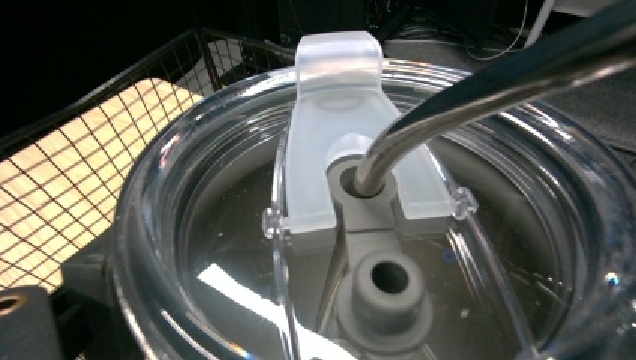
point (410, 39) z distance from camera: 1.68 meters.
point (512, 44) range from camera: 1.58 meters.
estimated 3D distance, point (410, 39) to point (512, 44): 0.49 meters.
